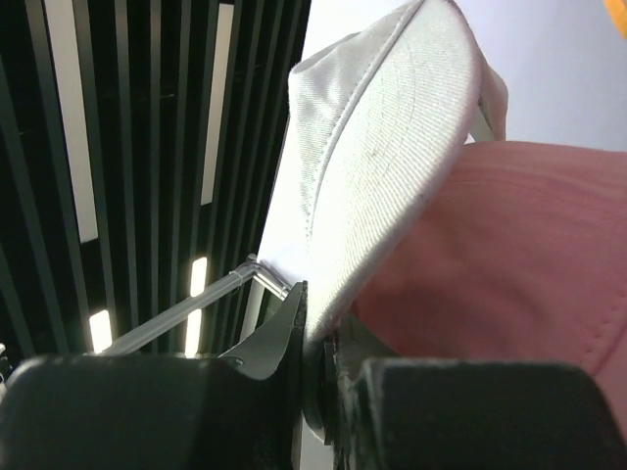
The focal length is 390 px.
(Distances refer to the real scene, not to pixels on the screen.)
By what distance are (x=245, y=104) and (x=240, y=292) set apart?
212.5 cm

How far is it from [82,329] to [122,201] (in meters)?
0.909

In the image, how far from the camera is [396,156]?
10.1cm

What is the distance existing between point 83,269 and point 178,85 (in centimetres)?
116.8

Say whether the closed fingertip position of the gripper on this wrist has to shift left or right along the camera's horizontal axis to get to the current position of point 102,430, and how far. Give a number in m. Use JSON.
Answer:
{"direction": "left", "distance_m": 0.017}

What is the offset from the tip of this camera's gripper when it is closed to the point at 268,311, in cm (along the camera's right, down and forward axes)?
(-50.9, 74.6, 391.1)

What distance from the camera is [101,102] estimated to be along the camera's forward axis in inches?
68.11

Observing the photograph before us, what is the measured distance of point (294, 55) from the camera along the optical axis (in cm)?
251.5

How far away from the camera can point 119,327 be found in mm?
2725

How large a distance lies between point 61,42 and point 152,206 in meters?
1.006

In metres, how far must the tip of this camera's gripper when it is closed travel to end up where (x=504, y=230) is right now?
0.079

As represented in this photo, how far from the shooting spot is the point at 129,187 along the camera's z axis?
2079mm

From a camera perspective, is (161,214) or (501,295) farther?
(161,214)

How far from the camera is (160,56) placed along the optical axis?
1778 mm

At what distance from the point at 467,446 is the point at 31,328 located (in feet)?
8.677

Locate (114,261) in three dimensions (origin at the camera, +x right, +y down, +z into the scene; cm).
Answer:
(-124.6, 13.7, 233.8)

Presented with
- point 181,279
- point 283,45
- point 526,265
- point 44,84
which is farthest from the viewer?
point 181,279

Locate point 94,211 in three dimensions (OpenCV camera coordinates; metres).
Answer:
(-1.157, -0.143, 1.977)

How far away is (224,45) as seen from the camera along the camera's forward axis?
203.5 centimetres

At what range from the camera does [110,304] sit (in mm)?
2461

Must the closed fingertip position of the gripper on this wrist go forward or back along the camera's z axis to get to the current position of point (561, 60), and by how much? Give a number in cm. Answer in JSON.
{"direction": "forward", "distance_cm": 36.3}

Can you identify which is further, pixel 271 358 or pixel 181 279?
pixel 181 279

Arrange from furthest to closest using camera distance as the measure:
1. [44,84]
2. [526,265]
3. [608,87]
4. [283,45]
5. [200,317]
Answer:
[200,317]
[283,45]
[44,84]
[608,87]
[526,265]

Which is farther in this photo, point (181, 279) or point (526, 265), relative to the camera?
point (181, 279)

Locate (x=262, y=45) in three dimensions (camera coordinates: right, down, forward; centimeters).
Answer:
(-33.4, -117.6, 230.8)

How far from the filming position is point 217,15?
73.53 inches
